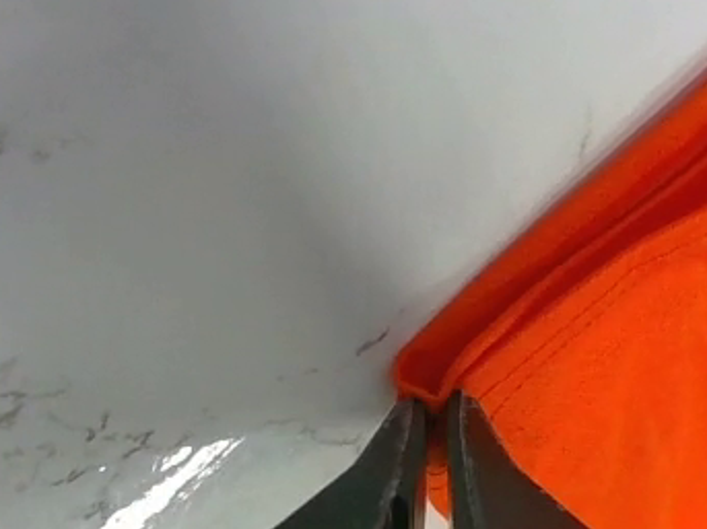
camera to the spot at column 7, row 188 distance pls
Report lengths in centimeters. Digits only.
10.5
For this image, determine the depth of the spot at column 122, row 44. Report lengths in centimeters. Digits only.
10.5
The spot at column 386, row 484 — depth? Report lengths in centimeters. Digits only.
9.9
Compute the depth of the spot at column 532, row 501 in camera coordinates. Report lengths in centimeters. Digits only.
9.2
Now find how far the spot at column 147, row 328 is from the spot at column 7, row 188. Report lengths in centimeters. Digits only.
2.8
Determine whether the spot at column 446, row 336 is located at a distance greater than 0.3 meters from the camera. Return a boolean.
False
